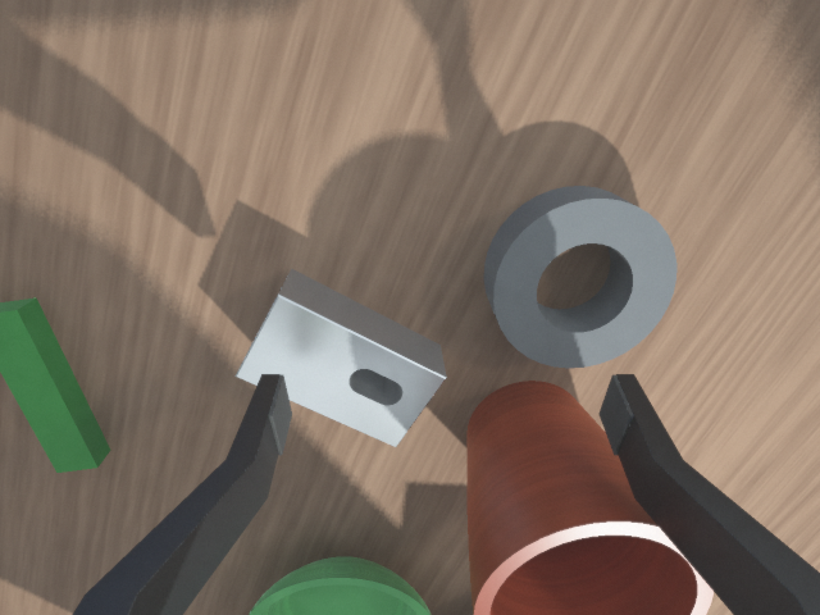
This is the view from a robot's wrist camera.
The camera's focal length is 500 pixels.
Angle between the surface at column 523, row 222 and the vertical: 1 deg
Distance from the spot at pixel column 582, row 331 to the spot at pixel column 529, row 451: 45 mm
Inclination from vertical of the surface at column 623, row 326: 90 deg
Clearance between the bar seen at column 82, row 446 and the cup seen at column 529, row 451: 146 mm
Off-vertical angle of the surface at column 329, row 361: 90 deg
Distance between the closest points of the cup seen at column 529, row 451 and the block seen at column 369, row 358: 25 mm
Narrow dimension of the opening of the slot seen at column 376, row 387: 11 mm
